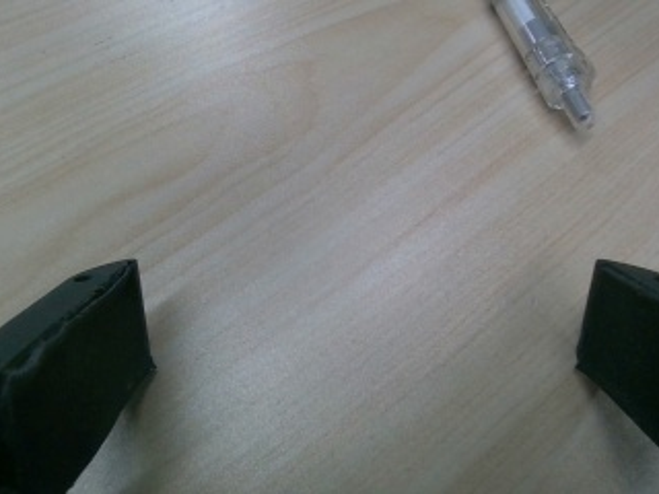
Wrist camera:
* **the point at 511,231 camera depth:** 12 cm
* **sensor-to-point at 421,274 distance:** 11 cm
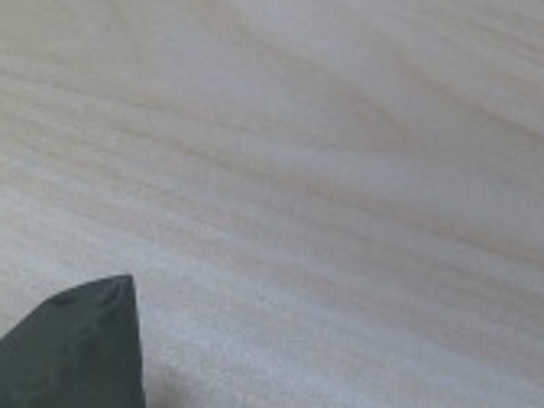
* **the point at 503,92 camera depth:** 13 cm
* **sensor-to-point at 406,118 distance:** 13 cm
